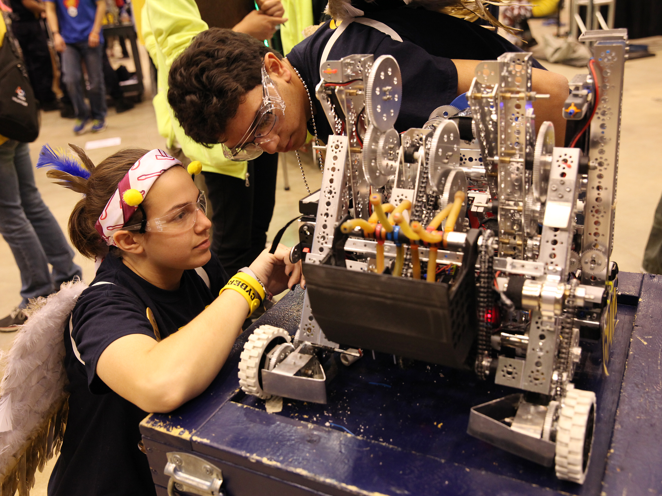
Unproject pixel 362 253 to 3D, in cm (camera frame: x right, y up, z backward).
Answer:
(6, -1, -97)

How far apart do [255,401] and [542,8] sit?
15.5 ft

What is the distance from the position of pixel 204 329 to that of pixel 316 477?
380 mm

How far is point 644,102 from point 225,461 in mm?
5376

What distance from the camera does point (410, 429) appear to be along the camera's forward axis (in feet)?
3.14

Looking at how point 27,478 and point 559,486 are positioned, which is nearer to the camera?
point 559,486

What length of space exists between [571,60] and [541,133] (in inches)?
246

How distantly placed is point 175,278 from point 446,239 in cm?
81

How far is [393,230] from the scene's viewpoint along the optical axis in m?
0.87

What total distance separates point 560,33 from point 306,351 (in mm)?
7494

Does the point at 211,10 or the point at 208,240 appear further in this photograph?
the point at 211,10

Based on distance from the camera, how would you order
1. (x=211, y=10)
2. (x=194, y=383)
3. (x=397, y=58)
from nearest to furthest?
(x=194, y=383)
(x=397, y=58)
(x=211, y=10)

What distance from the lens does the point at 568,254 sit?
0.88 m

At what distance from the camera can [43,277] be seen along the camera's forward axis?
273 centimetres

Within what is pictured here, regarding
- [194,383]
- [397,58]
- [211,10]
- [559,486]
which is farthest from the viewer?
[211,10]

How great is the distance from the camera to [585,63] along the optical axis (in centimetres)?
619

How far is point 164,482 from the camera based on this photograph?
1.08 m

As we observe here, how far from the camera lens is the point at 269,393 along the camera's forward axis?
105 centimetres

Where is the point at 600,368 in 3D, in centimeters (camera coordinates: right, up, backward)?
(51, -23, -105)

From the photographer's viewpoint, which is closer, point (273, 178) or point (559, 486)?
point (559, 486)

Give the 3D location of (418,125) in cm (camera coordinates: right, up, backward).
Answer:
(21, 29, -132)

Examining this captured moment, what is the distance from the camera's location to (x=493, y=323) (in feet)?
3.20

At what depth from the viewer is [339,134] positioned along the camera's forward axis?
1096 millimetres
